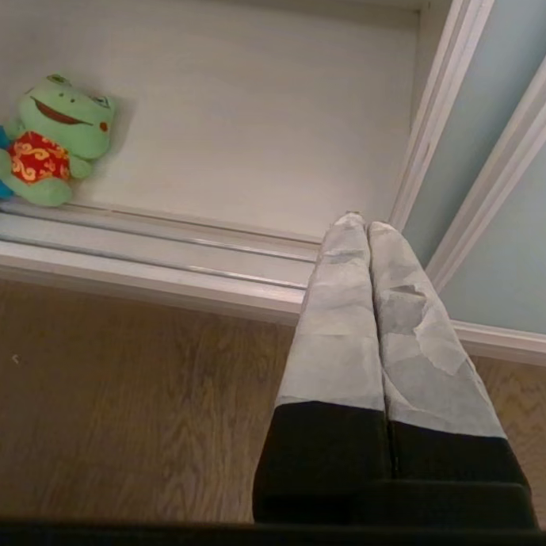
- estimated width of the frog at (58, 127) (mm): 126
